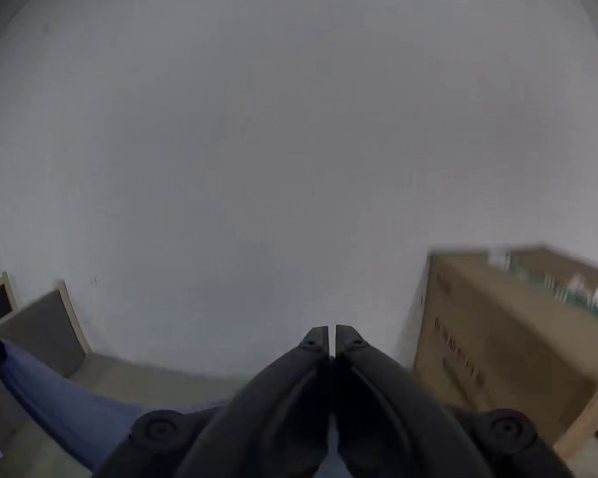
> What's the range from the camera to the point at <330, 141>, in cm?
61.0 cm
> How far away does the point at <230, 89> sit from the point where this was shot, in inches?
23.1 in
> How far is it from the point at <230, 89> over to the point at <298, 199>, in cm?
36.9 cm
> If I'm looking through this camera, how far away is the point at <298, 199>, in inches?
25.9 in
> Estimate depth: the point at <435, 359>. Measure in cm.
60.8 cm
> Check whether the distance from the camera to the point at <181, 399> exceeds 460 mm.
yes
